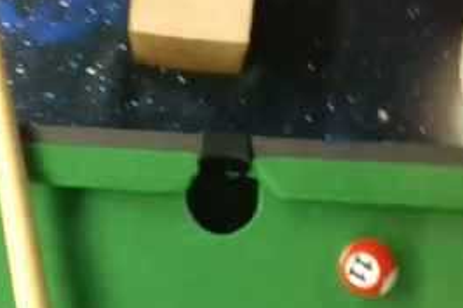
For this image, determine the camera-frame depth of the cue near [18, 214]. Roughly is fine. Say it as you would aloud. Thirty-five centimetres
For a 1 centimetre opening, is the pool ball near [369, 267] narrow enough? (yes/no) No
